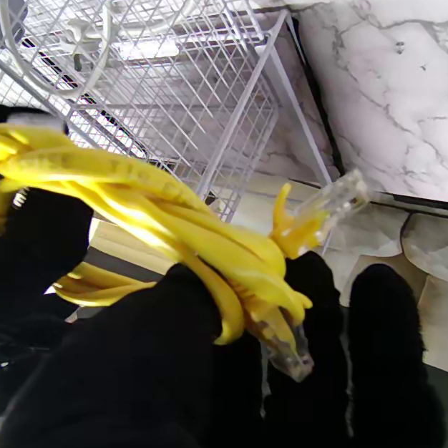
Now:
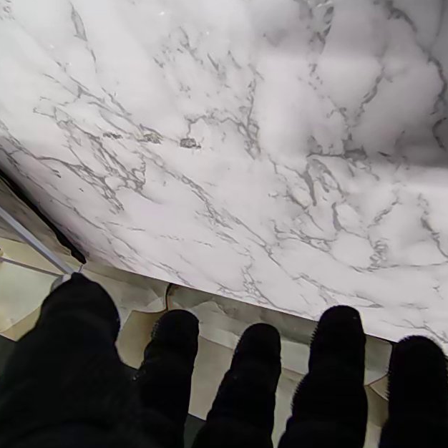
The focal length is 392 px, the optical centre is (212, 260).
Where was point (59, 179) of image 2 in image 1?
[396, 58]
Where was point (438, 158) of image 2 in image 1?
out of view
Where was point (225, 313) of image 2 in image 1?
out of view
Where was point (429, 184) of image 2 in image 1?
out of view
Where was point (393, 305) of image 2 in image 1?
out of view
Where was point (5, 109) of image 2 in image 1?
out of view
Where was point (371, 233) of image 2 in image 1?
out of view
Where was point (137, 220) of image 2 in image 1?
out of view
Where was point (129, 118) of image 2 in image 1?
out of view
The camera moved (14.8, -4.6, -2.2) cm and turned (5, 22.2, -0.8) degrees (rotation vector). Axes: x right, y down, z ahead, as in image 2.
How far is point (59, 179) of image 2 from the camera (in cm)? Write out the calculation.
In image 1: (396, 58)
Lens distortion: small
Without the rotation = (396, 58) rotated by (-5, -22.2, 0.8) degrees = (231, 117)
Parallax in x = 231 - 59 = 172 px
Pixels from centre = 231 - 212 = 19 px
Depth = (focal length · move right - pixels from centre · move ahead) / parallax = (392 · 14.8 - 19 · (-2.2)) / 172 = (5801.6 - (-41.8)) / 172 = 5843.4 / 172 = 34.0 cm
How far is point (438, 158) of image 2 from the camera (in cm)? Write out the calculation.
In image 1: out of view, so can't triangulate
Depth ≈ 18.1 cm
